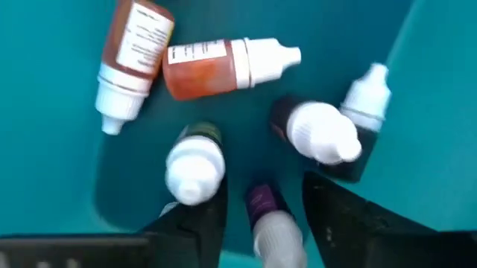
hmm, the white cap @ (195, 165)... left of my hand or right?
left

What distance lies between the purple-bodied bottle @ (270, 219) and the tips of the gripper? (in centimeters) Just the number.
2.9

